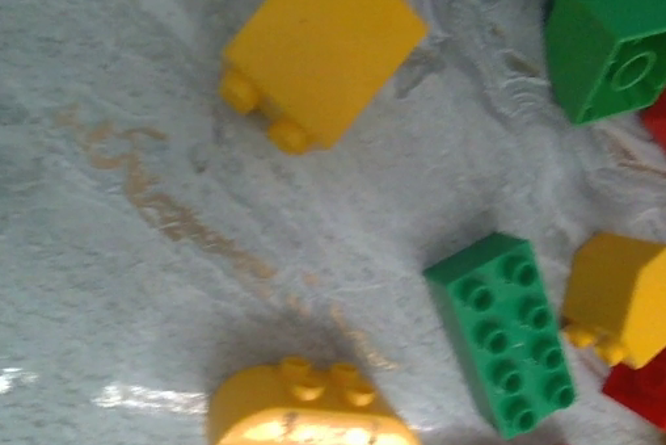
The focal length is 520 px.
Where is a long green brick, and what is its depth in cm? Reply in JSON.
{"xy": [502, 330], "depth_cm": 16.2}
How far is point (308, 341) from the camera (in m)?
0.168
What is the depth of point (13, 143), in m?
0.131
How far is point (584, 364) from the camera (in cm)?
20.4
